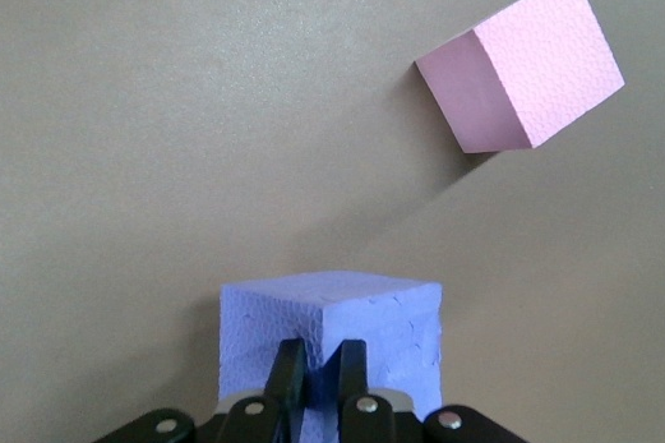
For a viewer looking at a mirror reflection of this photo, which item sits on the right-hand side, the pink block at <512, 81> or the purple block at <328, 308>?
The purple block.
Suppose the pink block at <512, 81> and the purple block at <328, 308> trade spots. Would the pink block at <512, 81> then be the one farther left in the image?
Yes.
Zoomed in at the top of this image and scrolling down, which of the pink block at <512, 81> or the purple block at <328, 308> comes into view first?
The pink block.
